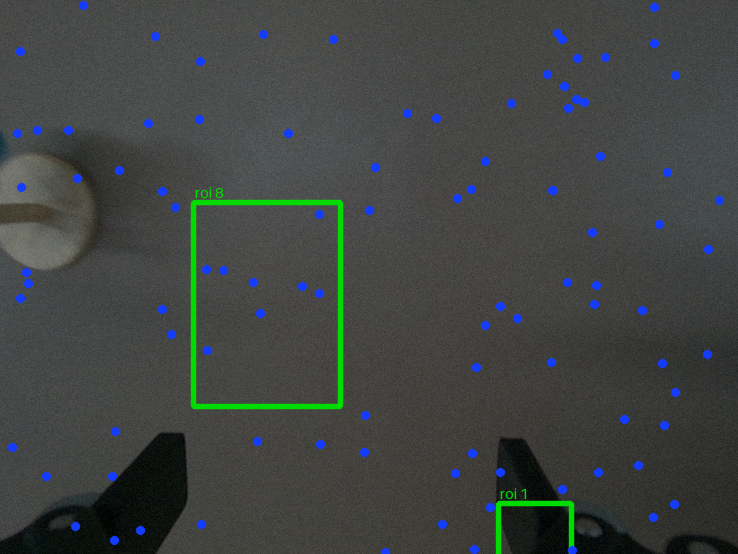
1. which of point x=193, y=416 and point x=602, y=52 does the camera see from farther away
Point x=193, y=416.
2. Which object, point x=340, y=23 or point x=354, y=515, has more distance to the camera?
Point x=354, y=515.
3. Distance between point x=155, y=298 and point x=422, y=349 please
~0.301 meters.
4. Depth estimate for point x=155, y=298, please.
~0.591 meters.
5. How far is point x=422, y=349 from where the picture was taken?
~0.537 meters.
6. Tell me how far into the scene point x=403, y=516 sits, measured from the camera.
~0.570 meters.
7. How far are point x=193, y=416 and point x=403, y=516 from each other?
~0.258 meters.
